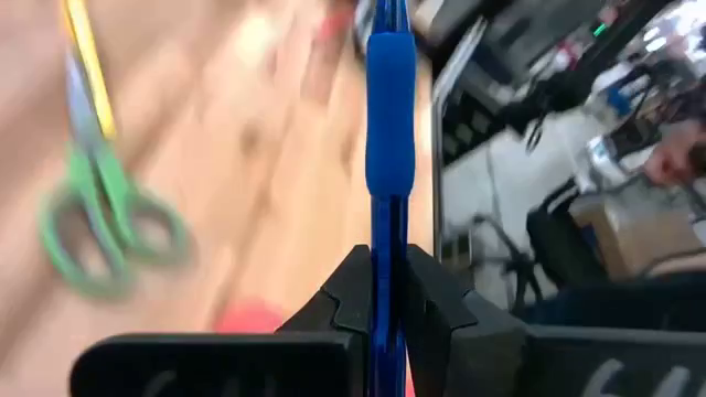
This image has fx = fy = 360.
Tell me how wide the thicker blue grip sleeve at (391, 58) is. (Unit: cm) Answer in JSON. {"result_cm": 1.1}
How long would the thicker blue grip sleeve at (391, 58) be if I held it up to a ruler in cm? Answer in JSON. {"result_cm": 3.8}
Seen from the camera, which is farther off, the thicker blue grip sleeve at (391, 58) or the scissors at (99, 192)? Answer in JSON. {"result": "scissors"}
